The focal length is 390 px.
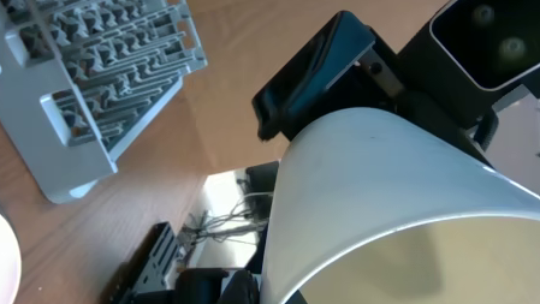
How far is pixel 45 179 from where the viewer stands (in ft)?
1.489

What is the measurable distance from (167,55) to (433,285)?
804mm

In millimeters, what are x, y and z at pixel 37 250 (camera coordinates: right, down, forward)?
(-267, 113, 436)

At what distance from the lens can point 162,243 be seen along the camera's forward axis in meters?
0.692

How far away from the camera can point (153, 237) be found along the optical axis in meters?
0.693

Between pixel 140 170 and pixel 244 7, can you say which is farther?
pixel 244 7

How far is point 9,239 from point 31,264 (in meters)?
0.092

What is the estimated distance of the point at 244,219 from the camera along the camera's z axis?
3.190m

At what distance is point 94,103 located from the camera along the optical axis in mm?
563

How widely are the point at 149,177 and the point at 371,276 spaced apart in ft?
2.142

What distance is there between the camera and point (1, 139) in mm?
420

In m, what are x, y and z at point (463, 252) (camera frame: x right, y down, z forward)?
(0.059, 0.031, 0.121)

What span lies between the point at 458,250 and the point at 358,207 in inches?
2.68

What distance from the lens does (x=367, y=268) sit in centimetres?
13.1

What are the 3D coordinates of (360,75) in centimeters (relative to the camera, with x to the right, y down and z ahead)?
(4.6, -3.9, 20.1)

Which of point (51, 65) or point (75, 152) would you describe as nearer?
point (51, 65)

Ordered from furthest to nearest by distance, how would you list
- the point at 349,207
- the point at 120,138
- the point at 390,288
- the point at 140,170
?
the point at 140,170 > the point at 120,138 > the point at 390,288 > the point at 349,207

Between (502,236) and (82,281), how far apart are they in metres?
0.517

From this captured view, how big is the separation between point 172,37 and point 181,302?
0.508 m

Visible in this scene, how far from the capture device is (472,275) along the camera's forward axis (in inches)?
4.63

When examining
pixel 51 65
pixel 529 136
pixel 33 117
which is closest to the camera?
pixel 51 65

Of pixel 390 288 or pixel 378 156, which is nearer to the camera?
pixel 378 156

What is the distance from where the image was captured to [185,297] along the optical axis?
0.497 metres
